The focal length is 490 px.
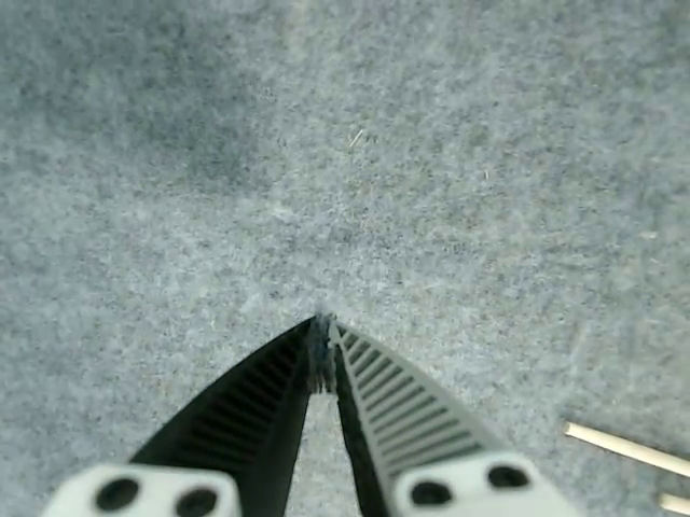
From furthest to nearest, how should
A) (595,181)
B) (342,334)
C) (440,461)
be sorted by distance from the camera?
(595,181), (342,334), (440,461)

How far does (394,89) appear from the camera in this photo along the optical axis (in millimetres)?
142

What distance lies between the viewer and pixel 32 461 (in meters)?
0.196

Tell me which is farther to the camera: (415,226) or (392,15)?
(415,226)

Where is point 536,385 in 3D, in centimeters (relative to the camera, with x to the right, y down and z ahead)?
(6.9, 4.6, 17.5)

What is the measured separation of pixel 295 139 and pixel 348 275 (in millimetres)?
47

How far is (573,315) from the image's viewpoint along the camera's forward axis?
0.165 m

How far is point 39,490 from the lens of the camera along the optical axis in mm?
202

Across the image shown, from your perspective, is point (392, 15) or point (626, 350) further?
point (626, 350)

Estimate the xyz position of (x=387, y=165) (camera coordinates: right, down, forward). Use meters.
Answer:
(0.013, -0.029, 0.150)

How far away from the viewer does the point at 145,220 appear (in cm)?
15.9

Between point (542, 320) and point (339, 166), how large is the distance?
8.7 centimetres

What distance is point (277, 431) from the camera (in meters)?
0.095

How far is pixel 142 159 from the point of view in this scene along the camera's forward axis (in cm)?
15.2

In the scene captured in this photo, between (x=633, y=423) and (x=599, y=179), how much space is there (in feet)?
0.310

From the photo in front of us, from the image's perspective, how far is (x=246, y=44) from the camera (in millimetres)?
139

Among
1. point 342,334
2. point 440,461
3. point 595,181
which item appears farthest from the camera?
point 595,181

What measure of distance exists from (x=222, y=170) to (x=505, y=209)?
89 mm

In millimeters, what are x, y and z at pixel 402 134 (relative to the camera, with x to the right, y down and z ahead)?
(17, -37, 146)

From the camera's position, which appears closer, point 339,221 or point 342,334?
point 342,334

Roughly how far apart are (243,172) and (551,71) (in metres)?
0.095

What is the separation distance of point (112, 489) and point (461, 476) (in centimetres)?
5.2

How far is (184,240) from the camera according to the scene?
6.33 inches
